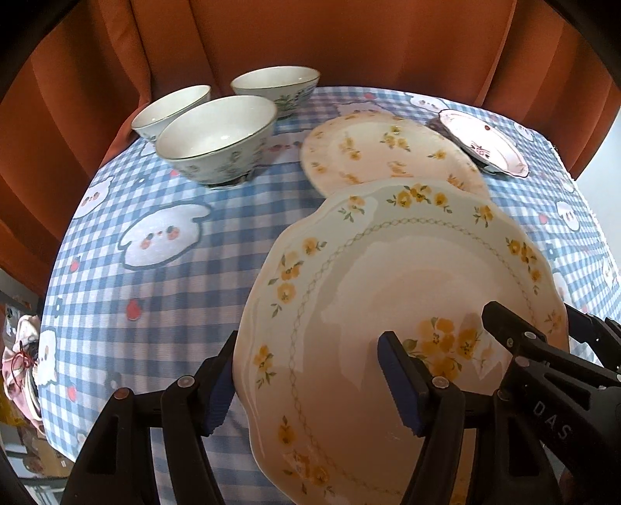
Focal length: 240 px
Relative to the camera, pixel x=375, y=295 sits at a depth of 12.9 centimeters.
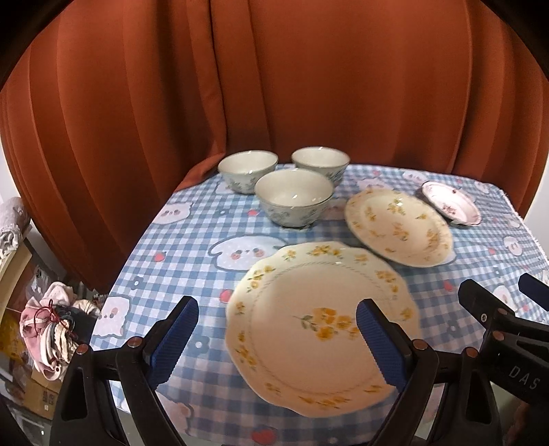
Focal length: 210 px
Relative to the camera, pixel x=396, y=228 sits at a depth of 34.3 centimeters.
